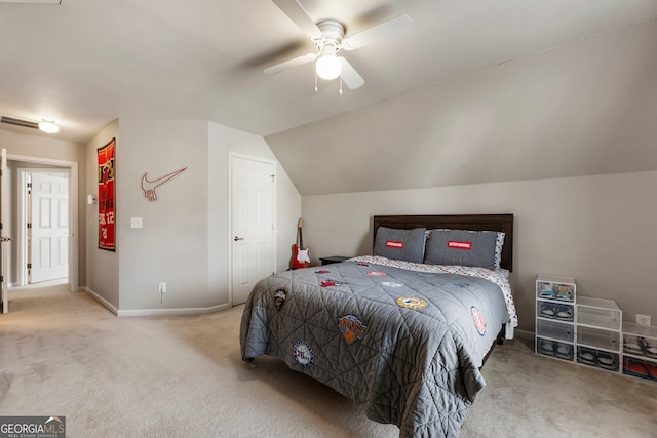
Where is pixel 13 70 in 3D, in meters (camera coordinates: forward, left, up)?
(2.37, 2.57, 1.21)

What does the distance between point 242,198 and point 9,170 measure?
4080mm

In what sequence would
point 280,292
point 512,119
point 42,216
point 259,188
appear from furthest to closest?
1. point 42,216
2. point 259,188
3. point 512,119
4. point 280,292

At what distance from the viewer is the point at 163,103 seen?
3045 mm

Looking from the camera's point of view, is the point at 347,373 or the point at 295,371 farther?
the point at 295,371

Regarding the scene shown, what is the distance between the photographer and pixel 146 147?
3492 mm

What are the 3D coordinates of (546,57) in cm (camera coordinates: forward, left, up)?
(213, -160, 118)

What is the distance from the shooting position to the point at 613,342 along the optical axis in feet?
7.63

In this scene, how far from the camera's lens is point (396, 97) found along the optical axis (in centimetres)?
289

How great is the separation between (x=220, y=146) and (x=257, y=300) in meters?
2.29

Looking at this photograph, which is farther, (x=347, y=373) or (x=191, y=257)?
(x=191, y=257)

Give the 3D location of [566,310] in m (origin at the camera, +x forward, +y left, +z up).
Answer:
(2.47, -2.02, -0.78)

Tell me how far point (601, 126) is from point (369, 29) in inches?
87.6

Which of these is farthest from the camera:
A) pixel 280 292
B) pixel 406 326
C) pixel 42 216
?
pixel 42 216

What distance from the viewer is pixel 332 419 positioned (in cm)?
170

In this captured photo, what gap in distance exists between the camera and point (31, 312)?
141 inches

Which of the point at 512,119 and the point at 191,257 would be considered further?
the point at 191,257

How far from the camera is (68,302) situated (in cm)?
404

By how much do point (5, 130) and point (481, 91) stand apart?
5856mm

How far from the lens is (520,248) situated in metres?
2.99

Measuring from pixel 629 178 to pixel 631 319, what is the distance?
1.22 metres

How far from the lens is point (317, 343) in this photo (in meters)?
1.88

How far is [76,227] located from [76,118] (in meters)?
1.94
